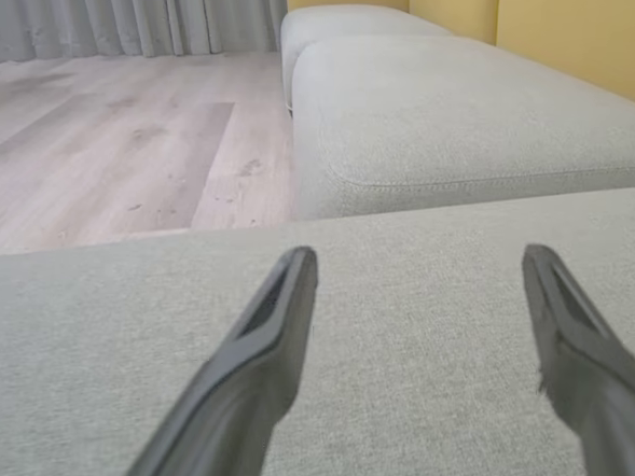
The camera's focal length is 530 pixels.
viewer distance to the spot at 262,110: 215.7 centimetres
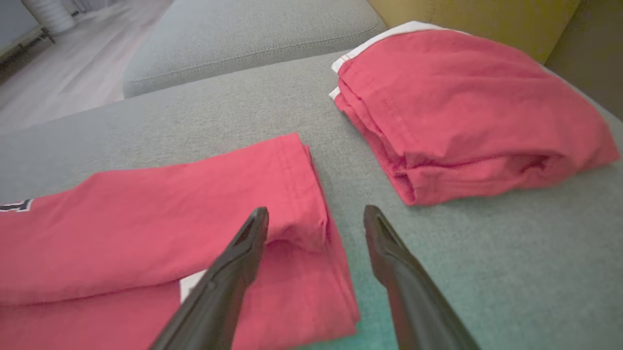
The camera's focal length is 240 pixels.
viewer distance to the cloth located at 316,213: 12.8 centimetres
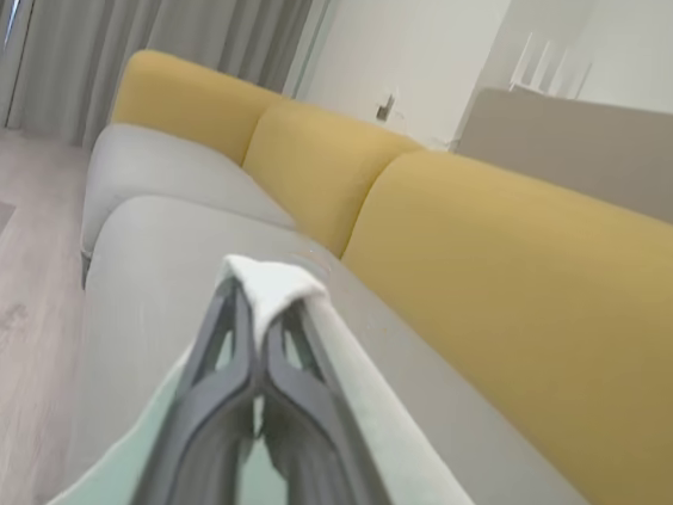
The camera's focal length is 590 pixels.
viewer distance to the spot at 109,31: 305.5 centimetres
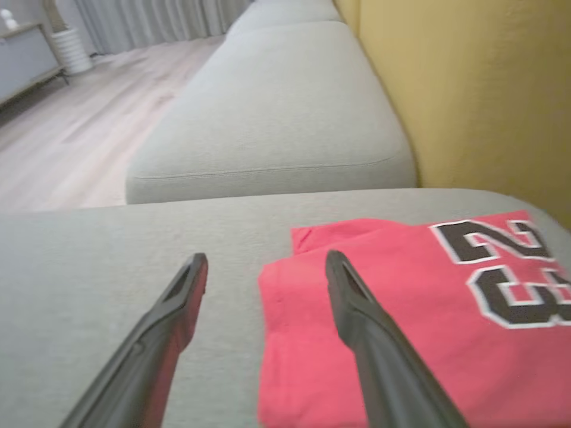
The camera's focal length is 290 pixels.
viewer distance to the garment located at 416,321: 18.4 centimetres
